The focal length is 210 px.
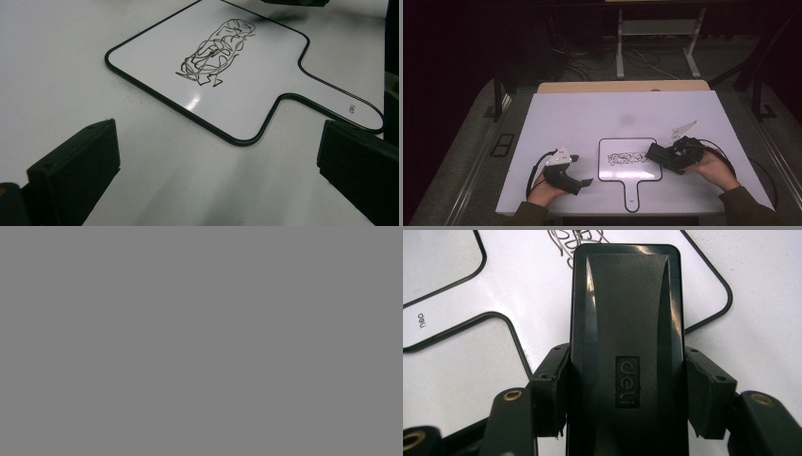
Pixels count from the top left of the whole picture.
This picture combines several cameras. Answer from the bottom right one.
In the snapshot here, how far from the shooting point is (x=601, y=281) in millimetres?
81

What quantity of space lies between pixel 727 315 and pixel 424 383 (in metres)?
0.232

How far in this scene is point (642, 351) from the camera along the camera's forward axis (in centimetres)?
7.6

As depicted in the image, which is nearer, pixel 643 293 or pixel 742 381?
pixel 643 293

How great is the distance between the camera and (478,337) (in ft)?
0.515

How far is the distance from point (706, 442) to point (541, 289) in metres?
0.155

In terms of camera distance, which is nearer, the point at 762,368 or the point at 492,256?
the point at 762,368

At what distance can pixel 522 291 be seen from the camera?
164 millimetres

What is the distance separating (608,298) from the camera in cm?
7.9

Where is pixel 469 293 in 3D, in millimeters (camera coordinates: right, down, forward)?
(-109, -40, 166)

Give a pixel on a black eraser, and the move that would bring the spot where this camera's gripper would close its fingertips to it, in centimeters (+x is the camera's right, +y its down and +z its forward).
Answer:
(627, 347), offset (0.1, -0.5, -3.6)

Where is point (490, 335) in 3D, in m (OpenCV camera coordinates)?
(-0.086, -0.006, 0.157)

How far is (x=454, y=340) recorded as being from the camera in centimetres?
15.7

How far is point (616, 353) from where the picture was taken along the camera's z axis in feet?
0.248

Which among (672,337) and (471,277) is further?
(471,277)

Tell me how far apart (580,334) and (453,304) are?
14.3cm

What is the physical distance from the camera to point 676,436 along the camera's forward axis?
0.235 feet

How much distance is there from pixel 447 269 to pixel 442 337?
2.64 inches
